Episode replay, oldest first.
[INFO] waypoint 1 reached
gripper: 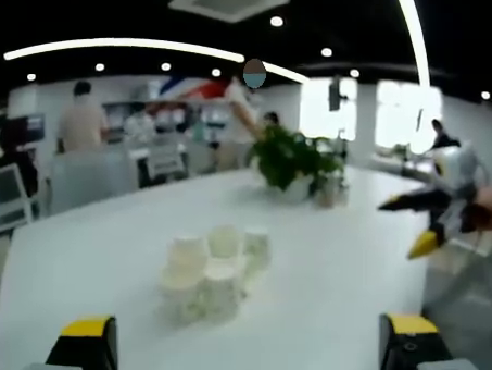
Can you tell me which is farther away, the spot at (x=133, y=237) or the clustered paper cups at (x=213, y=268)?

the spot at (x=133, y=237)

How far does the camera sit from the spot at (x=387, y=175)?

1.72 m

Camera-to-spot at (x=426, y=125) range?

3.56 m

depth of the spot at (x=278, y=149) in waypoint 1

0.85 m

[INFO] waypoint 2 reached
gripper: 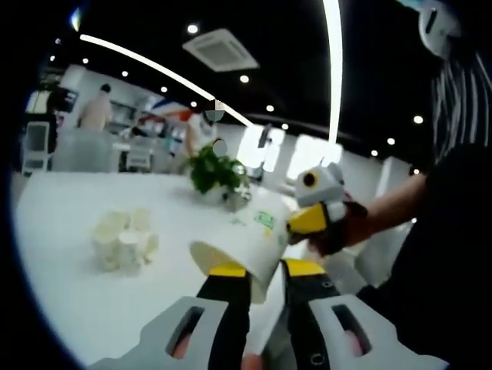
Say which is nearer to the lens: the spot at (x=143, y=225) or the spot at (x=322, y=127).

the spot at (x=143, y=225)

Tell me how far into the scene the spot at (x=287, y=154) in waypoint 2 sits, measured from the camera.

5.30 m

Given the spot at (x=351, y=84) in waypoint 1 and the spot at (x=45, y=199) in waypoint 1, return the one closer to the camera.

the spot at (x=45, y=199) in waypoint 1

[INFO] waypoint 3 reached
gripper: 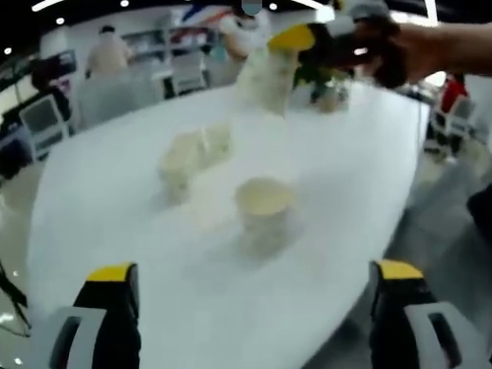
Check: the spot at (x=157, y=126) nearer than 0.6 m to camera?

no

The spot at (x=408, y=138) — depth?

0.62 m

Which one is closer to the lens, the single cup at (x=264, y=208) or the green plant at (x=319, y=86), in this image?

the single cup

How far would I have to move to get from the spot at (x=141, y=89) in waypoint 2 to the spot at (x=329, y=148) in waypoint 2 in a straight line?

6.20 m

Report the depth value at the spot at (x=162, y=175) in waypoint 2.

1.17 m

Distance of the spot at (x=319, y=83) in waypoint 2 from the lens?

2.49 m

